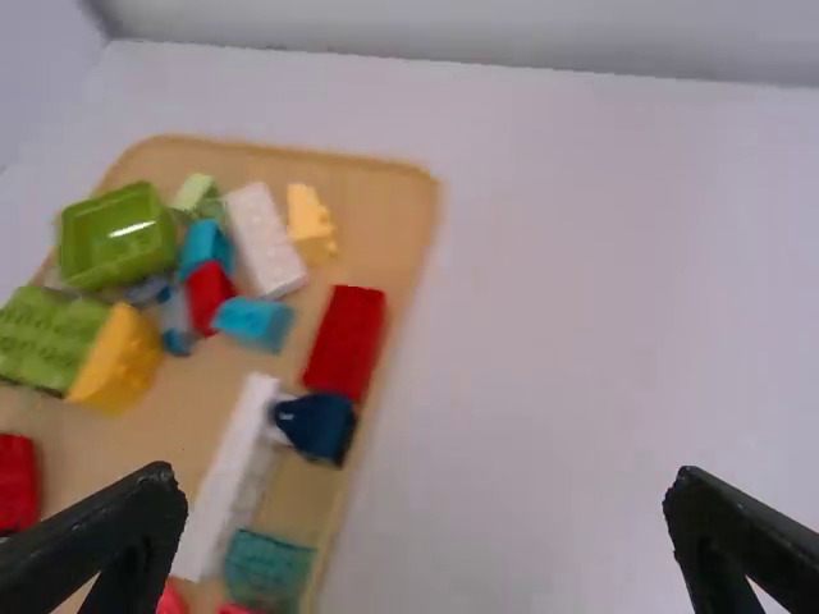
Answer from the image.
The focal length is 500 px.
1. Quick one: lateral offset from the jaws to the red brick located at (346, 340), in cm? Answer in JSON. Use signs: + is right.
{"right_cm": -4.2}
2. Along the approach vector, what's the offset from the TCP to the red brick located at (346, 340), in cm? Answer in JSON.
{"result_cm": 17.3}
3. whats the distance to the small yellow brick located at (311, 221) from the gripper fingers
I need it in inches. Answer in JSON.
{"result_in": 9.7}
